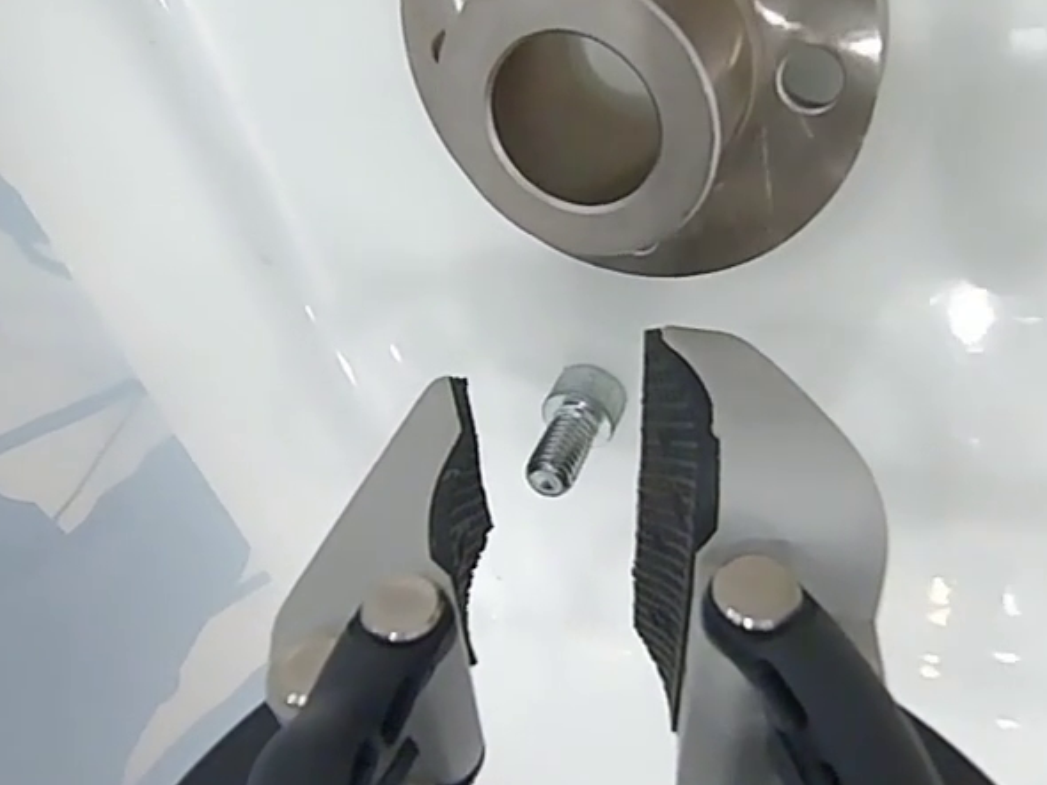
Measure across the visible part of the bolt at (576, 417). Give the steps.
True size ≈ 2.3 cm
Opposite edges: (530, 487), (607, 372)
Size in pixels = √((607 − 530)² + (487 − 372)²) = 138 px
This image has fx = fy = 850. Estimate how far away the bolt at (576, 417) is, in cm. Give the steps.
Distance = focal length × true size ÷ size in pixels = 850 × 2.3 ÷ 138 = 14.2 cm
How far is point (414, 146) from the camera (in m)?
0.121
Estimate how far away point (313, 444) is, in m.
0.176
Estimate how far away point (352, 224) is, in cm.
13.5
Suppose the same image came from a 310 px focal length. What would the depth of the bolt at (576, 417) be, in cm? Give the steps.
Distance = focal length × true size ÷ size in pixels = 310 × 2.3 ÷ 138 = 5.2 cm
